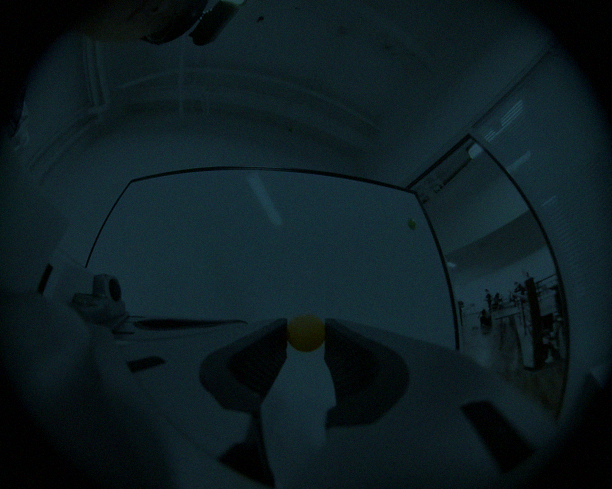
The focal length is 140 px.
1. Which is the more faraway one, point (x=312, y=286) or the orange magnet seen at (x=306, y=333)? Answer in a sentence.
It's point (x=312, y=286).
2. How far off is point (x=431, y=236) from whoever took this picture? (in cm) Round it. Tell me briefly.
Roughly 38 cm.
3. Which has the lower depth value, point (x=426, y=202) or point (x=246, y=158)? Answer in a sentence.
I'd say point (x=246, y=158).
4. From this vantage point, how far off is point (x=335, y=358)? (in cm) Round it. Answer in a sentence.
That's 9 cm.
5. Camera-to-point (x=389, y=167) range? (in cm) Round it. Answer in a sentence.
I'd say 140 cm.
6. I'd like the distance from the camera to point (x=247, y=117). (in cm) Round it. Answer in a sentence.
The camera is 146 cm from point (x=247, y=117).
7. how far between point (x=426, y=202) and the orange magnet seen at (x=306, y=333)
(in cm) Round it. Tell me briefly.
384 cm
